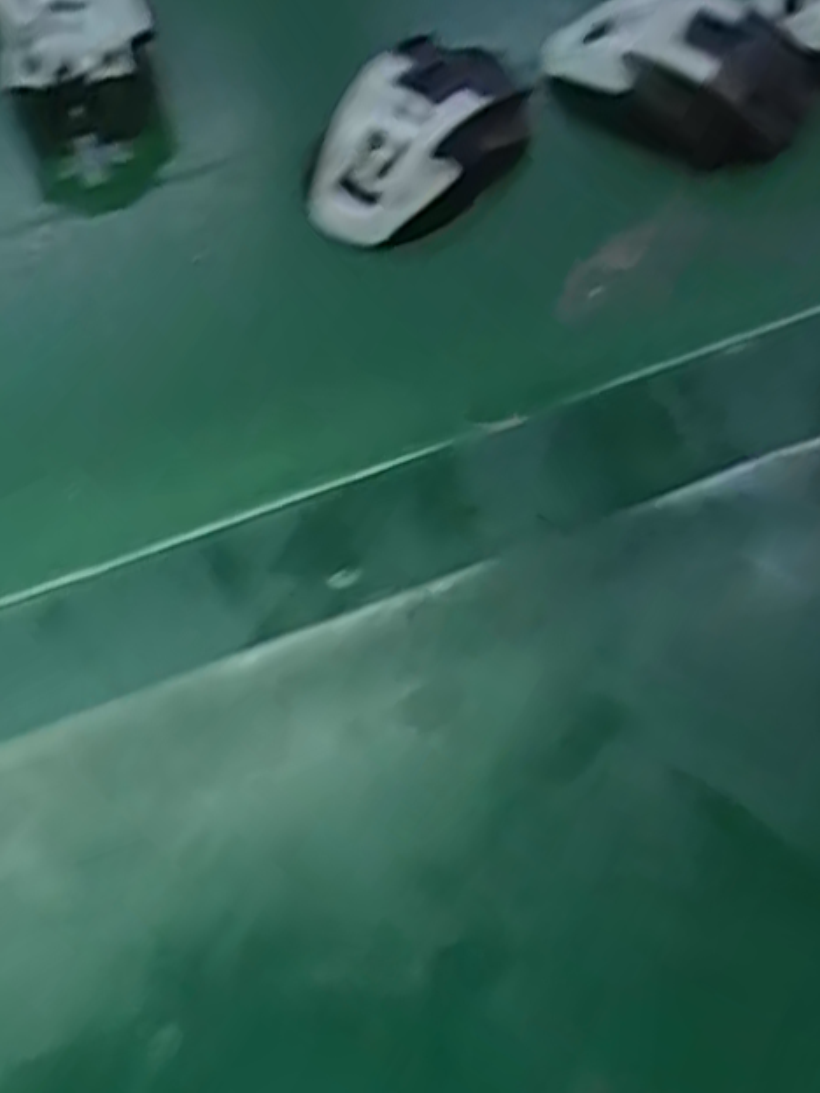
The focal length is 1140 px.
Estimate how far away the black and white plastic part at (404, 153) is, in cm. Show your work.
Edges: (318, 144), (528, 144)
Physical size ≈ 9.0 cm
Size in the image = 528 − 318 = 210 px
Depth = focal length × physical size ÷ size in the image = 1140 × 9.0 ÷ 210 = 48.9 cm
